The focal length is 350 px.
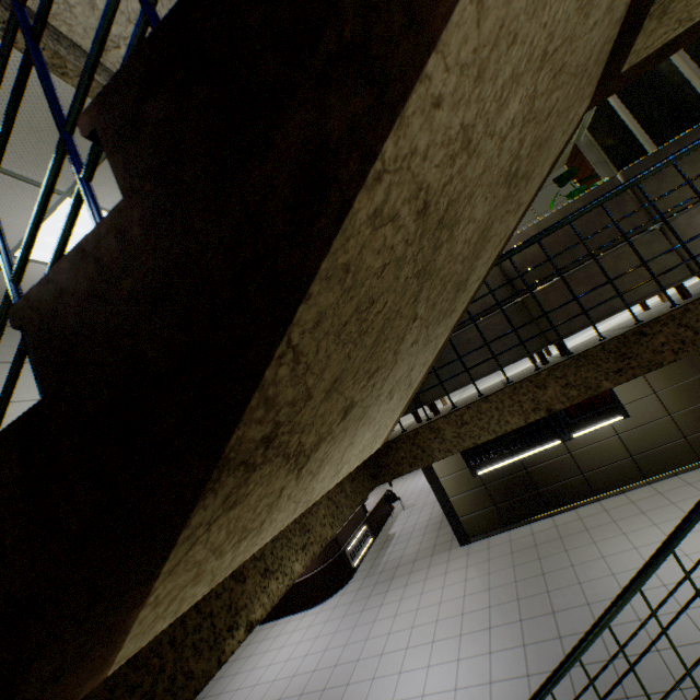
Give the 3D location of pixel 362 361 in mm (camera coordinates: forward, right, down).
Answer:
(1189, 43, 39)

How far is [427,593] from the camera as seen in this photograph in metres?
7.29

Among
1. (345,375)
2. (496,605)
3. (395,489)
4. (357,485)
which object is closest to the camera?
(345,375)

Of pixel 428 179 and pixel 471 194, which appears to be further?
pixel 471 194

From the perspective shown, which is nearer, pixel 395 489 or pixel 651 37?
pixel 651 37

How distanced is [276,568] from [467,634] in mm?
5703

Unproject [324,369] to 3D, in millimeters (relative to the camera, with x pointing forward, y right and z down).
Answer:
(933, -68, 51)

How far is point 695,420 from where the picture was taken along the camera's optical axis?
7.00 metres

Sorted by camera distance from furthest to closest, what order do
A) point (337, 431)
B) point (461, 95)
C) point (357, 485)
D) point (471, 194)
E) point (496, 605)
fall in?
1. point (496, 605)
2. point (357, 485)
3. point (337, 431)
4. point (471, 194)
5. point (461, 95)

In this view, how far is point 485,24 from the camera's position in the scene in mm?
672

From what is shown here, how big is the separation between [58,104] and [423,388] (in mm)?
2977

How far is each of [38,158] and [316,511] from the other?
3.53 m

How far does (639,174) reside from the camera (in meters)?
2.62

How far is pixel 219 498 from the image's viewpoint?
81cm

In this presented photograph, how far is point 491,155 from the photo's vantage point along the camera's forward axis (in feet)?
3.82

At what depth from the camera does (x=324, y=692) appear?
19.4 ft

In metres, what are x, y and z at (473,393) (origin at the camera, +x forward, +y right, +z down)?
(3.73, 1.31, 0.46)

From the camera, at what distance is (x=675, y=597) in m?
4.50

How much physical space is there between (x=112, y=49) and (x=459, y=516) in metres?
9.77

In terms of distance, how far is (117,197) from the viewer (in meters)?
3.50

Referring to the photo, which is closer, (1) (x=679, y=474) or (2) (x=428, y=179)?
(2) (x=428, y=179)

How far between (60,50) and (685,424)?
10.5 m

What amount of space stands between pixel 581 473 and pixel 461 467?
253 centimetres
